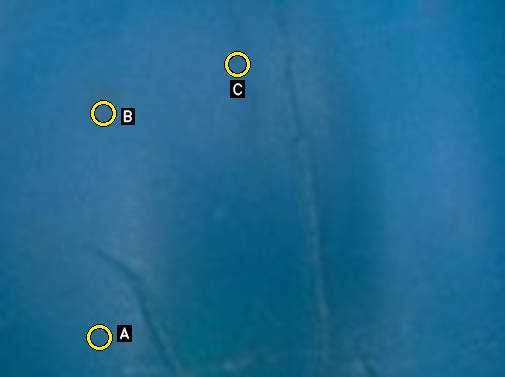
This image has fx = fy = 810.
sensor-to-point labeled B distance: 6.0 centimeters.
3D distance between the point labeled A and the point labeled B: 1.7 centimeters.
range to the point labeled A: 6.1 centimeters.
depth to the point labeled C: 6.1 centimeters.
